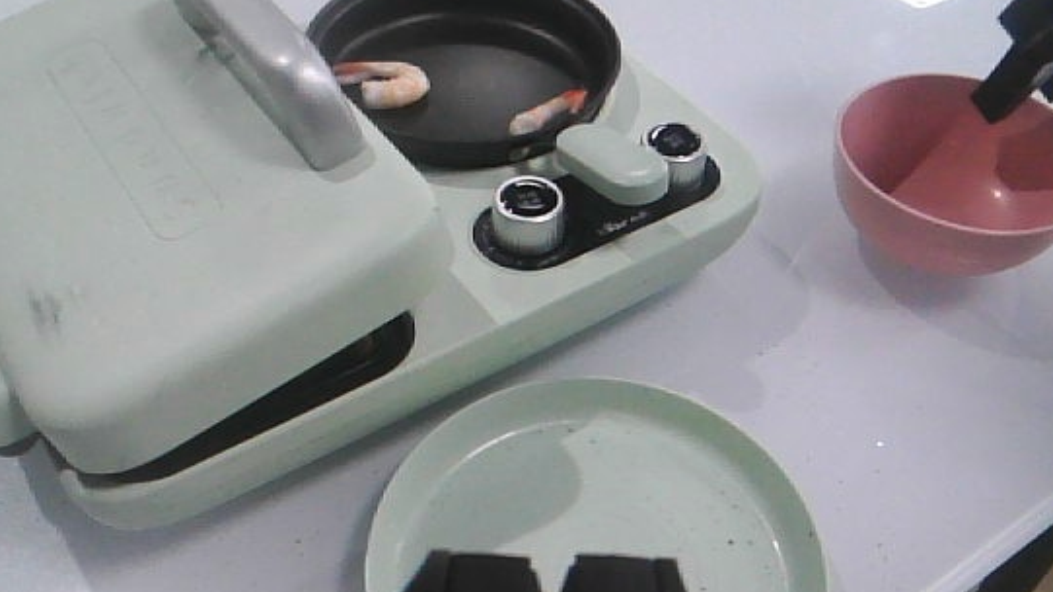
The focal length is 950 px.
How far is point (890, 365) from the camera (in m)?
0.479
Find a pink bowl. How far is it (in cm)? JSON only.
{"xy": [956, 195], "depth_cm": 54.3}
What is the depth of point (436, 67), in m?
0.533
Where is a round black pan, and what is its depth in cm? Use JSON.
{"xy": [499, 49], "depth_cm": 54.6}
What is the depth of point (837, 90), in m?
0.626
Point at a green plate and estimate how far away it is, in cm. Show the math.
Location: (549, 470)
Edges: (395, 473), (824, 580)
Apparent span = √((824 − 395)² + (580 − 473)²) = 442 px
Actual span ≈ 18.2 cm
Distance from the camera = focal length × actual span ÷ apparent span = 950 × 18.2 ÷ 442 = 39.1 cm
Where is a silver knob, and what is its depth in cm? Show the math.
Location: (528, 205)
Edges: (525, 175), (531, 255)
Apparent span = √((531 − 525)² + (255 − 175)²) = 80 px
Actual span ≈ 3.8 cm
Distance from the camera = focal length × actual span ÷ apparent span = 950 × 3.8 ÷ 80 = 45.1 cm
